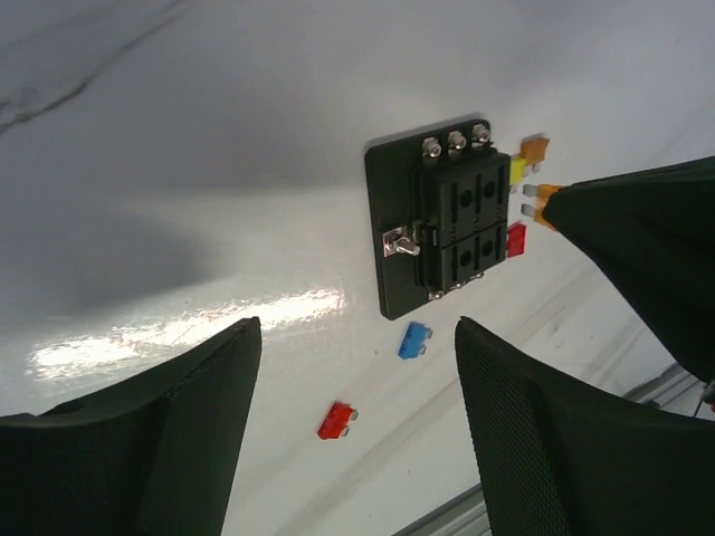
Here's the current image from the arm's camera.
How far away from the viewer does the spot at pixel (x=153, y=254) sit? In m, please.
0.148 meters
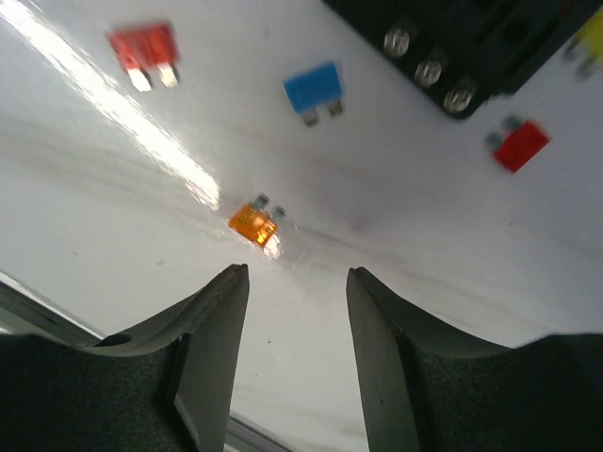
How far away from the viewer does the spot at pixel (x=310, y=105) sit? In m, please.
0.134 meters
